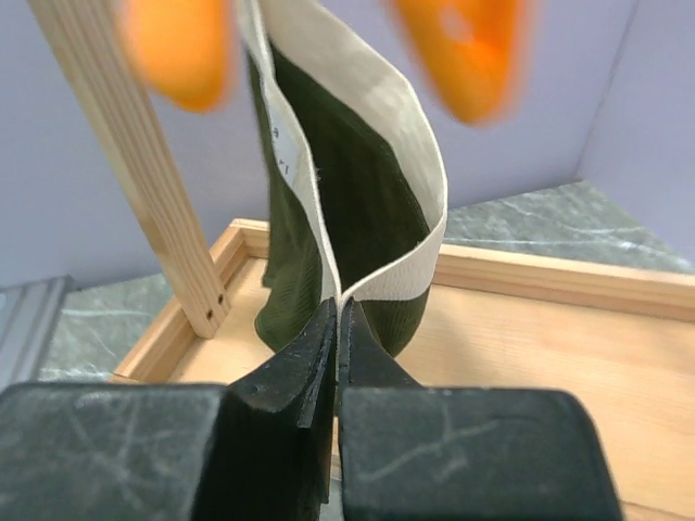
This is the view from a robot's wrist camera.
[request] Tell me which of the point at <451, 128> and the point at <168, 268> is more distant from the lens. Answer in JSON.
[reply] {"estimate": "point at <451, 128>"}
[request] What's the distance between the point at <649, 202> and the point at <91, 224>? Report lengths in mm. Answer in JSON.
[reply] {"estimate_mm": 669}
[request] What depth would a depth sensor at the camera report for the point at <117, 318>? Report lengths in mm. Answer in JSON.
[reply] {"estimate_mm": 475}
